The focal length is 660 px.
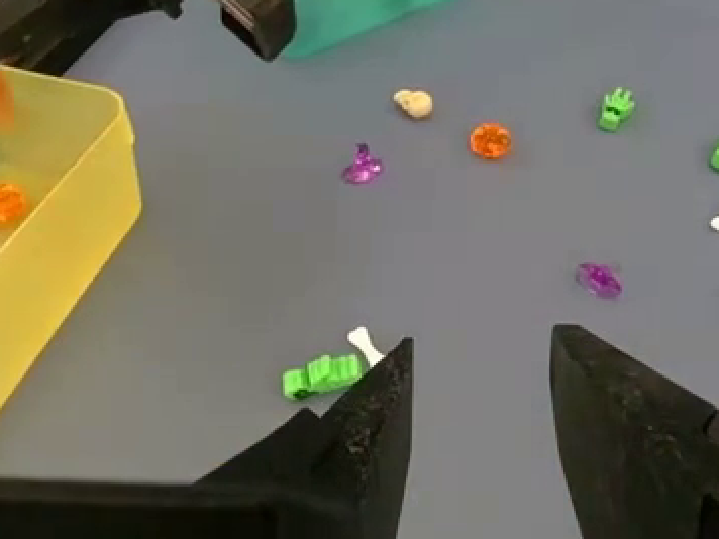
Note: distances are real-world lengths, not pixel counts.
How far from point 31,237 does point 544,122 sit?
0.958 feet

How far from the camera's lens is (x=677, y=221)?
1.153 feet

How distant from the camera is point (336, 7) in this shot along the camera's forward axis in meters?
0.43

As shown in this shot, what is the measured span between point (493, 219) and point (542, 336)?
0.08 metres

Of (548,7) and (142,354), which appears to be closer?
(142,354)

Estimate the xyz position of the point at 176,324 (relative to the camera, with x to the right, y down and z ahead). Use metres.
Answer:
(-0.086, 0.026, 0.320)

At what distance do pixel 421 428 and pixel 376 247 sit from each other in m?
0.10

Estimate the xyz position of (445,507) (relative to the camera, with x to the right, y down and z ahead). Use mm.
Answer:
(35, 96, 265)

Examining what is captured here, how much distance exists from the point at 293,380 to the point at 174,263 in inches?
3.87

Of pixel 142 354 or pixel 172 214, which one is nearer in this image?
pixel 142 354

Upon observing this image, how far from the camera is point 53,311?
0.31 m

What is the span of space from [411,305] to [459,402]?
0.06 m

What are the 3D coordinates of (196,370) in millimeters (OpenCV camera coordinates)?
(-73, 46, 305)

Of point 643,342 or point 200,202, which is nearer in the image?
point 643,342

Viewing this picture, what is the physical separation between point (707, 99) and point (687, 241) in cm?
13.0

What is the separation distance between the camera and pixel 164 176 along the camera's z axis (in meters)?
0.38

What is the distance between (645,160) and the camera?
1.247 feet

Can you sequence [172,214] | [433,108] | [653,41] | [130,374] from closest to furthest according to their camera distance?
[130,374]
[172,214]
[433,108]
[653,41]

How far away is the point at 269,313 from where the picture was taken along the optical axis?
1.057 ft

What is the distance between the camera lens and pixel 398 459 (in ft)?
0.27

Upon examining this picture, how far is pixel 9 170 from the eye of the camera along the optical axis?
1.240 ft

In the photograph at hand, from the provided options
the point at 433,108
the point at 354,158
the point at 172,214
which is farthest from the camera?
the point at 433,108

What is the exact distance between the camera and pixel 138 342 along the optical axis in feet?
1.03
